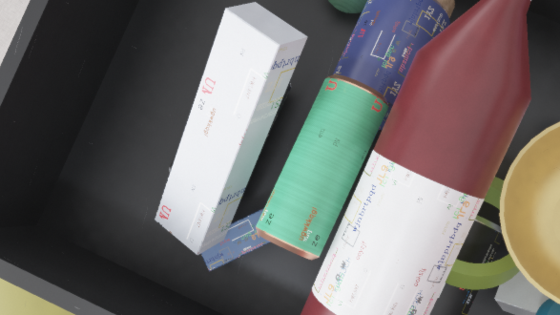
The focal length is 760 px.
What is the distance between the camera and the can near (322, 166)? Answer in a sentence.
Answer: The can near (322, 166) is at a depth of 548mm.
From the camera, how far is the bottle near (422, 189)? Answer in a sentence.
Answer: Seen from the camera, the bottle near (422, 189) lies at a depth of 513mm.
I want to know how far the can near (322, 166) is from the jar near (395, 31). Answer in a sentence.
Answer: A string stretched from the can near (322, 166) to the jar near (395, 31) would measure 139mm.
